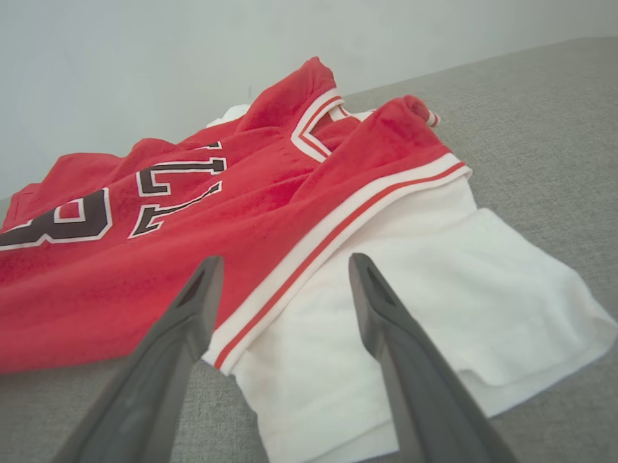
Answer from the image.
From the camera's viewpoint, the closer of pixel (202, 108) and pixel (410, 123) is pixel (410, 123).
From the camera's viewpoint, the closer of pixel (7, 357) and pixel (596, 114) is pixel (7, 357).
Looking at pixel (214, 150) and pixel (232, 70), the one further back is pixel (232, 70).
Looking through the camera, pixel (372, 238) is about 17 centimetres away.
